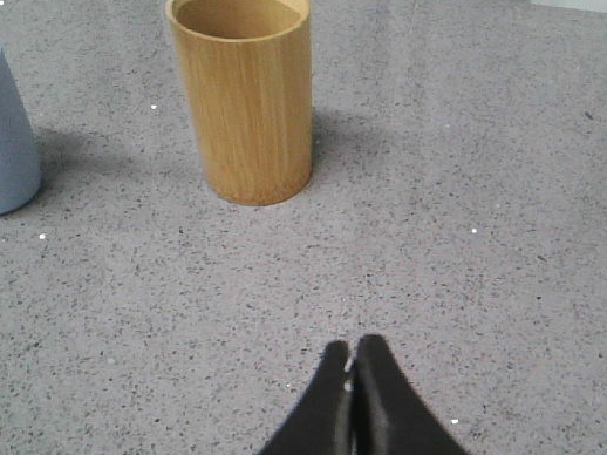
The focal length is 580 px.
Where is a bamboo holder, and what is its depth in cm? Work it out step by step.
Pixel: (241, 26)
Opposite edges: (189, 103), (310, 73)
Apparent span = sqrt((310 - 189)^2 + (103 - 73)^2) = 125 px
Actual span: about 7.5 cm
Depth = focal length * actual span / apparent span = 580 * 7.5 / 125 = 34.8 cm
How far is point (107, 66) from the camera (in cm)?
51.0
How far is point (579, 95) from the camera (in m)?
0.516
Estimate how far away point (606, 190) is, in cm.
43.6
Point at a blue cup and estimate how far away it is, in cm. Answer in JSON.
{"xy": [12, 176], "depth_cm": 37.5}
